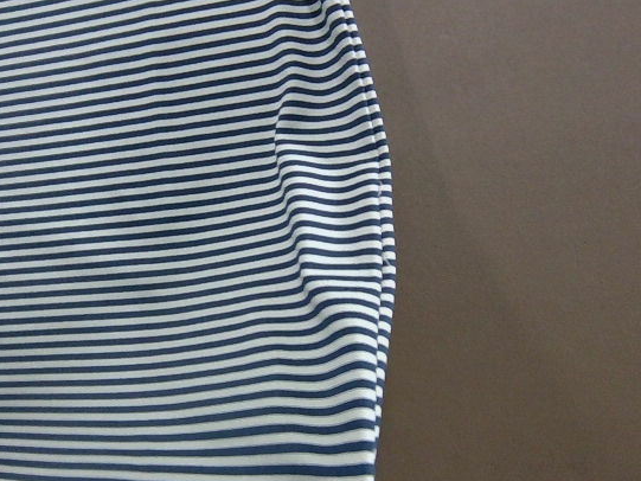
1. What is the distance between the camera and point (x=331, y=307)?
200 millimeters
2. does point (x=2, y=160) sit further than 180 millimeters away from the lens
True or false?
true
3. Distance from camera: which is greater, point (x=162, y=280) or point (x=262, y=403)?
point (x=162, y=280)
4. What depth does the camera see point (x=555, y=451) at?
227 millimeters
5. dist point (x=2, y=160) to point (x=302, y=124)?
139 millimeters
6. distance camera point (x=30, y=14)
265 millimeters
